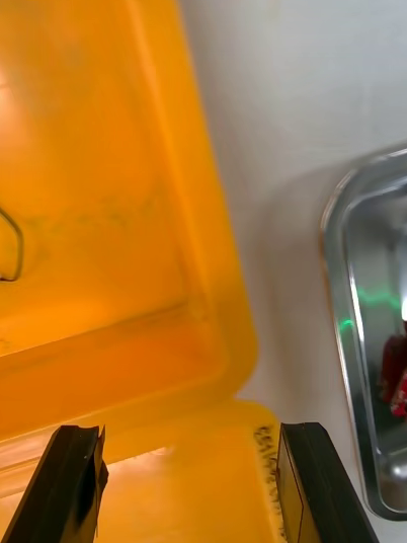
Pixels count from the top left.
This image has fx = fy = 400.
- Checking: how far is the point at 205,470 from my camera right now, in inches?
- about 11.1 inches
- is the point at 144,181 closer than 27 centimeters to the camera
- yes
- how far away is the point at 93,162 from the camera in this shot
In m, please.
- about 0.195 meters
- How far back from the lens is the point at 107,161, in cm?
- about 19.7 centimeters
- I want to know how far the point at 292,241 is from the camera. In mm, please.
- about 232 millimeters
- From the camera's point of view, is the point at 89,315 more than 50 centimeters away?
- no
